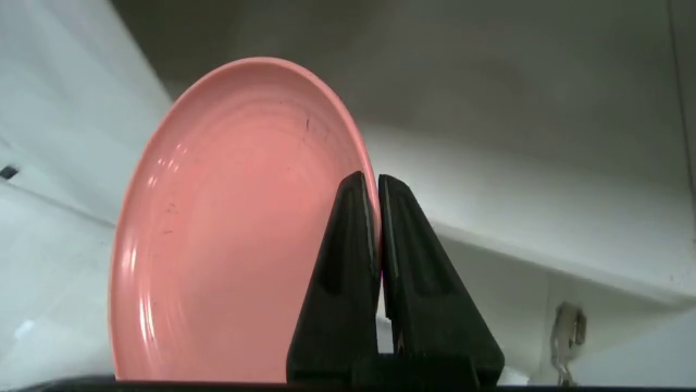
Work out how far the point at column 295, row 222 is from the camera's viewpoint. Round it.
around 15 cm

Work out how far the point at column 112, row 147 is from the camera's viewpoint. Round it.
around 29 cm

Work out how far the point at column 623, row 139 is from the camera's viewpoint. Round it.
around 30 cm

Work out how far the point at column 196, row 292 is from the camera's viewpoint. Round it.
around 17 cm

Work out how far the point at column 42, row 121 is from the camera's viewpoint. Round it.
around 31 cm

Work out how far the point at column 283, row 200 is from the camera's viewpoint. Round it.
around 15 cm

